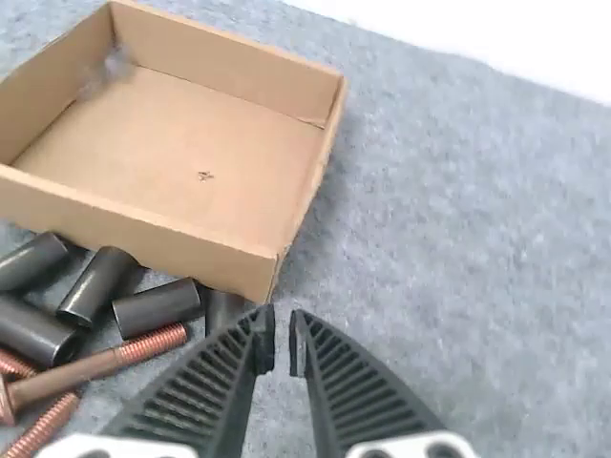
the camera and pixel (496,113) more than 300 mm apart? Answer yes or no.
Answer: yes
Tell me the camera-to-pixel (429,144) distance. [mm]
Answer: 357 mm
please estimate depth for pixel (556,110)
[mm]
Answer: 434 mm
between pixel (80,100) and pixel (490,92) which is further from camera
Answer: pixel (490,92)
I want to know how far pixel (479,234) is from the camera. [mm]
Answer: 309 mm
